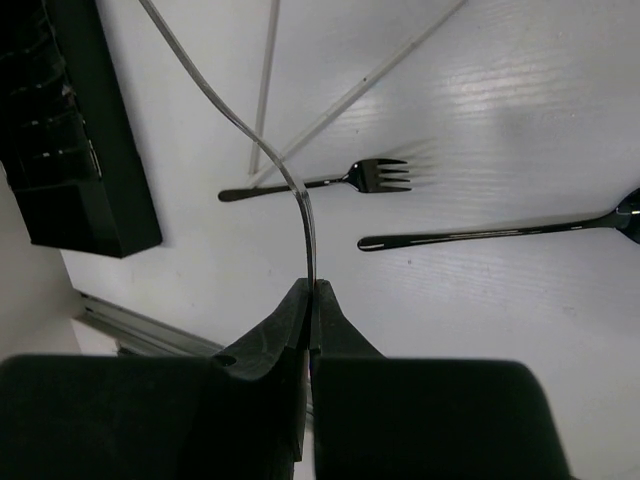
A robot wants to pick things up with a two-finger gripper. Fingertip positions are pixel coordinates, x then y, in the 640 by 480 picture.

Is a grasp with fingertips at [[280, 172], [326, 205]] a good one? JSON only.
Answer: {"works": false, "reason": "slips"}

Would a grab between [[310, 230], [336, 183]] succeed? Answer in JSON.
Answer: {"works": false, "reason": "misses"}

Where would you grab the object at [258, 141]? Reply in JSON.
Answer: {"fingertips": [[280, 179], [296, 157]]}

